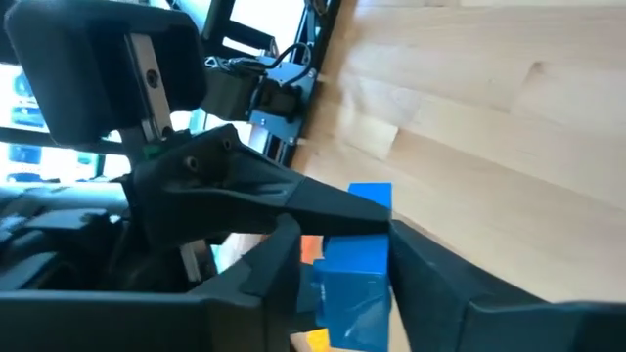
How should the jaws travel relative to themselves to get to the blue block at (350, 270)?
Right: 0.1 cm; down: 0.4 cm; back: 1.5 cm

